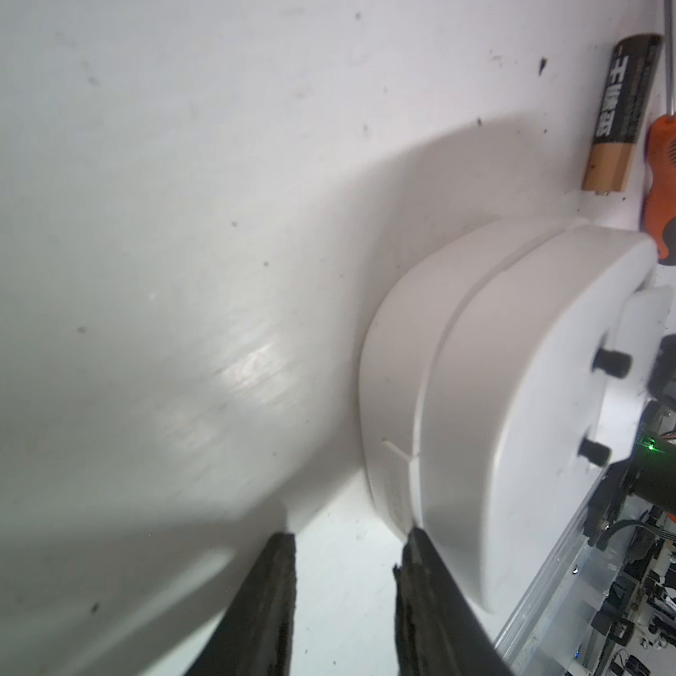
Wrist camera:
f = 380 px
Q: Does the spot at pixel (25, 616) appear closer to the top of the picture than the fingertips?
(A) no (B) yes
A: A
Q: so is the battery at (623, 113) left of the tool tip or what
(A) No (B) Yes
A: A
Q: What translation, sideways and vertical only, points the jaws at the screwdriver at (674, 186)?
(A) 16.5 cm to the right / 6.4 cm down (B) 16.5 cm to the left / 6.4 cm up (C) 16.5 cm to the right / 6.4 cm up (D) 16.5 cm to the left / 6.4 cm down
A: C
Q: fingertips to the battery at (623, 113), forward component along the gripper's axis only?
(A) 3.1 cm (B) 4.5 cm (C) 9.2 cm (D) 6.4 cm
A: C
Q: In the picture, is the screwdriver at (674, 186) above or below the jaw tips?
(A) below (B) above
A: B
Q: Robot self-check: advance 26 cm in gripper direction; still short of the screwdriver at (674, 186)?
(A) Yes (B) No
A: B
